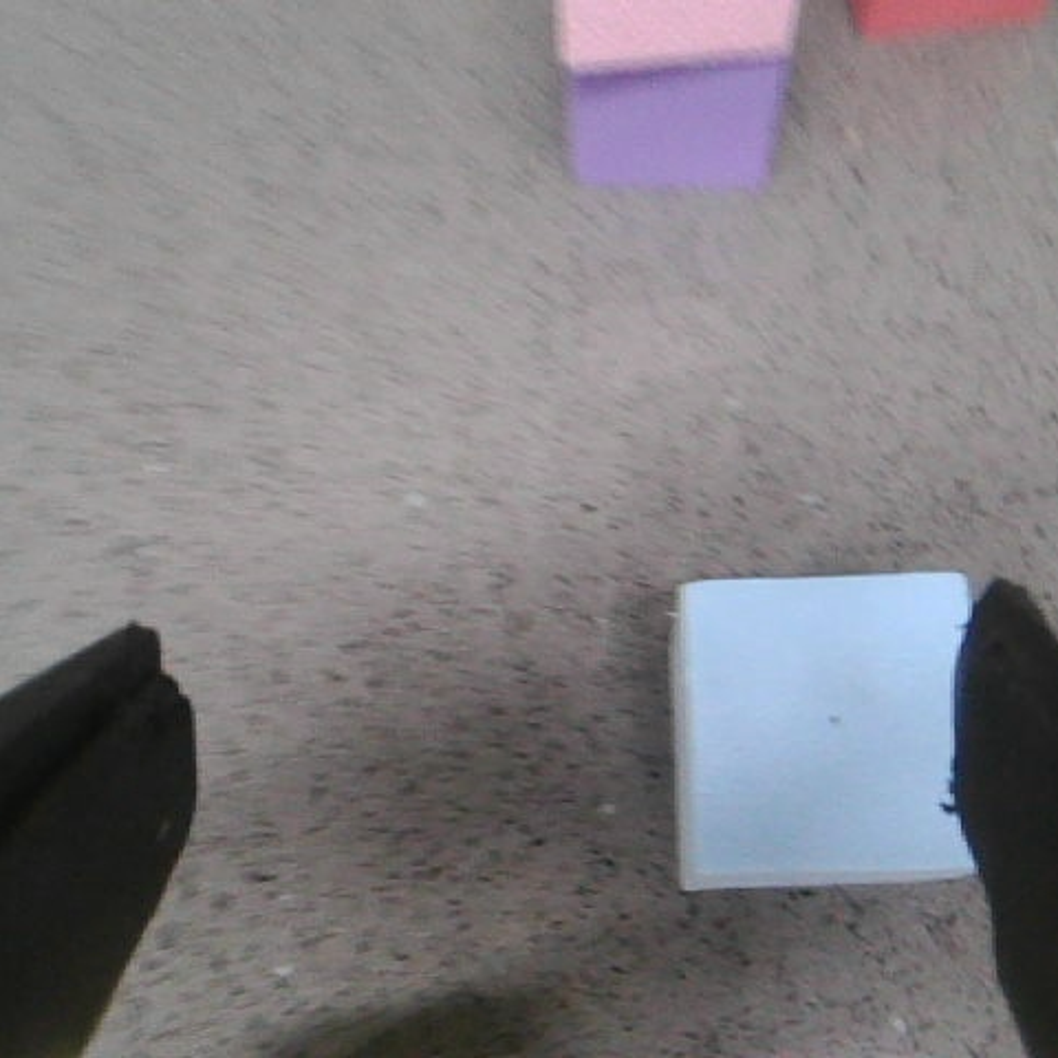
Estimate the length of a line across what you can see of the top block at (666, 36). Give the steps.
Actual size ≈ 6.1 cm
Endpoints: (558, 36), (792, 36)
Size in pixels = 792 - 558 = 234 px
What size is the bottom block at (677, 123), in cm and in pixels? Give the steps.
Actual size ≈ 6.0 cm
Endpoints: (569, 123), (776, 123)
Size in pixels = 776 - 569 = 207 px
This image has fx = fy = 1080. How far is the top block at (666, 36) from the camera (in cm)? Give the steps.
Depth = focal length * actual size / size in pixels = 1080 * 6.1 / 234 = 28.2 cm
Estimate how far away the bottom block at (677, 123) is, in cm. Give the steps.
Depth = focal length * actual size / size in pixels = 1080 * 6.0 / 207 = 31.3 cm
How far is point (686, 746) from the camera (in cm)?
22.1
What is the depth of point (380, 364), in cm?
32.1
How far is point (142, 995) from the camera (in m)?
0.251
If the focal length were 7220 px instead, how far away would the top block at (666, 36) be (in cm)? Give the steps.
Depth = focal length * actual size / size in pixels = 7220 * 6.1 / 234 = 188.2 cm
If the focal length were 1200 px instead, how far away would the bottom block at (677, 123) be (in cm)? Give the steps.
Depth = focal length * actual size / size in pixels = 1200 * 6.0 / 207 = 34.8 cm
